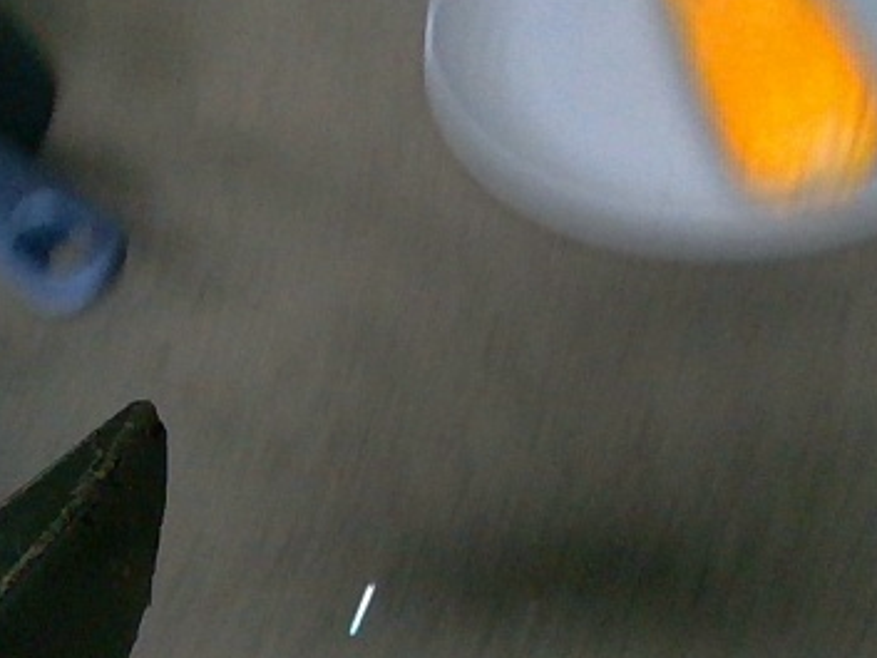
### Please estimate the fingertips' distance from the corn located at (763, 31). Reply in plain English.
The straight-line distance between the gripper tips and the corn located at (763, 31) is 240 mm.

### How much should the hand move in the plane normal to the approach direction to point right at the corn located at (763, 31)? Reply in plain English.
In the gripper frame, pointing the fingers straight at the corn located at (763, 31) calls for a shift of 78 mm right and 40 mm down.

